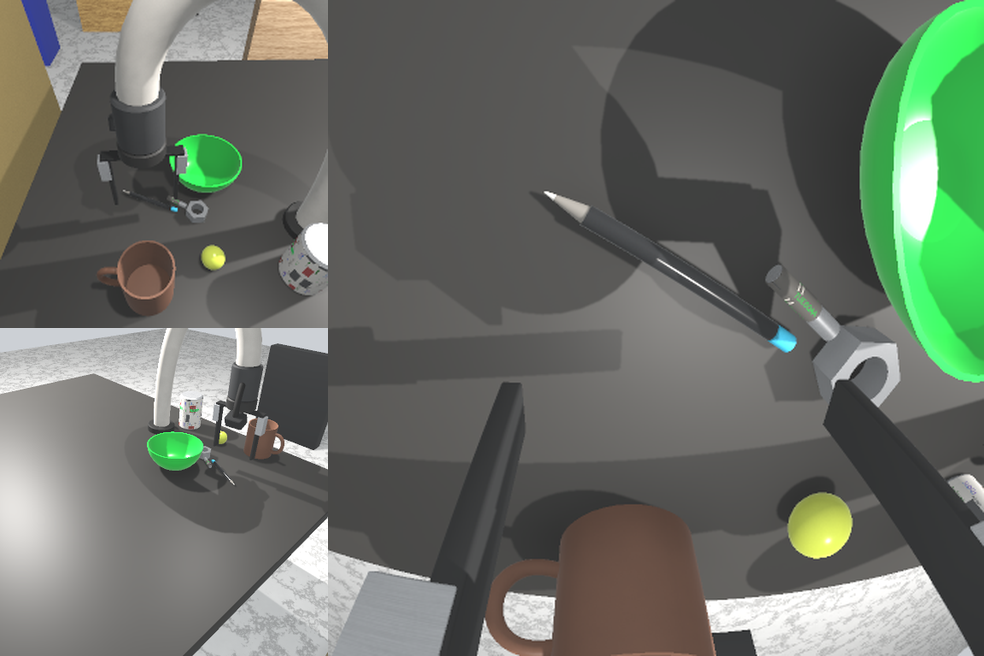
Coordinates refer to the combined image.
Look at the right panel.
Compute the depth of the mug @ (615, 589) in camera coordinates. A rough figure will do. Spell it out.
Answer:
Seventeen centimetres
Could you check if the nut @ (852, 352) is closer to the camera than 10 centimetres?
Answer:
No
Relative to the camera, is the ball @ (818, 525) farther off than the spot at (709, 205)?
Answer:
Yes
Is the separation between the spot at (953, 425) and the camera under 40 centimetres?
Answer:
Yes
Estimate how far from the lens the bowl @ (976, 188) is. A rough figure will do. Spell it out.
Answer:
Seventeen centimetres
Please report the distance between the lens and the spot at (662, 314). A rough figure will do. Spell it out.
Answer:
Eighteen centimetres
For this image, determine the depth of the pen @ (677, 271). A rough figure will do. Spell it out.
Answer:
Sixteen centimetres
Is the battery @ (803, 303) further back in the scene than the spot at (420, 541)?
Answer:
No
